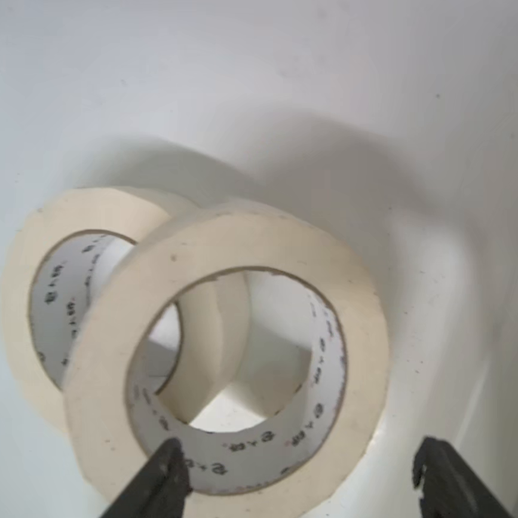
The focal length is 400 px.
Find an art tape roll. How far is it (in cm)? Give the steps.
Pixel: (265, 471)
Endpoints: (94, 304), (368, 441)
Size in the image = √((368 − 94)² + (441 − 304)²) = 306 px
Actual size ≈ 11.2 cm
Depth = focal length × actual size / size in the image = 400 × 11.2 / 306 = 14.6 cm
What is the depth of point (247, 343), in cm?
21.0
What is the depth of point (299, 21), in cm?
18.7
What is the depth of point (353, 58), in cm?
18.3
